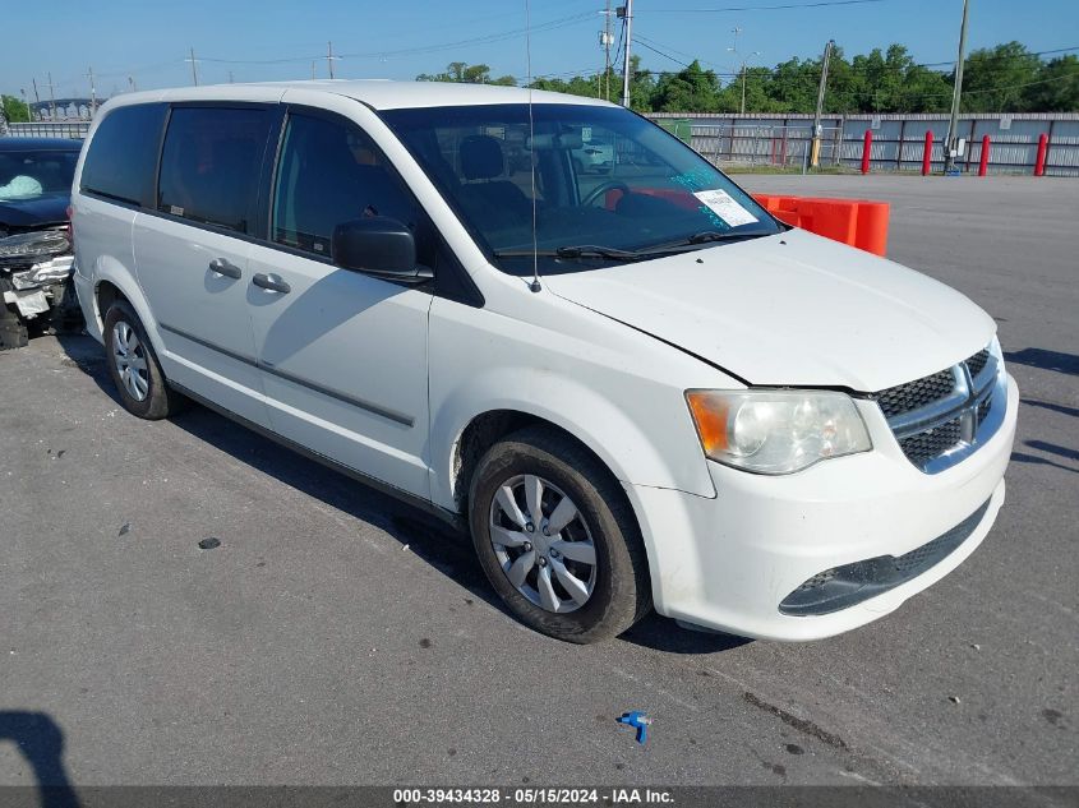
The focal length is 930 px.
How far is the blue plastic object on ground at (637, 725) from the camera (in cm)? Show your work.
Edge pixels: (621, 714), (647, 740)
Actual size: about 11.7 cm
Size in the image = sqrt((647 - 621)^2 + (740 - 714)^2) = 37 px
Depth = focal length * actual size / size in the image = 930 * 11.7 / 37 = 294.1 cm
